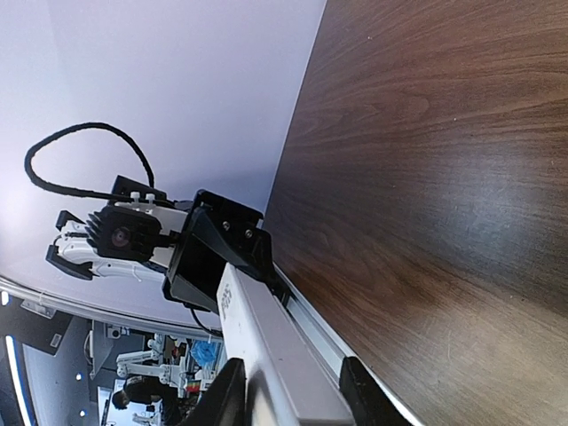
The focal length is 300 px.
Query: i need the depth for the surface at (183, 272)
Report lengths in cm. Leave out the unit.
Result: 23
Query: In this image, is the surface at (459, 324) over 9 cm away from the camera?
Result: Yep
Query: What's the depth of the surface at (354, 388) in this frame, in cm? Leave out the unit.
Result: 7
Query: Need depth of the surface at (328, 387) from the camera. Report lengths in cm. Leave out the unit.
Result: 8
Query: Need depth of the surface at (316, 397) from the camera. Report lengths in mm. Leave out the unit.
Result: 75
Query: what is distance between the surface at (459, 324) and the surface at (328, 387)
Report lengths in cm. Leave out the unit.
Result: 16
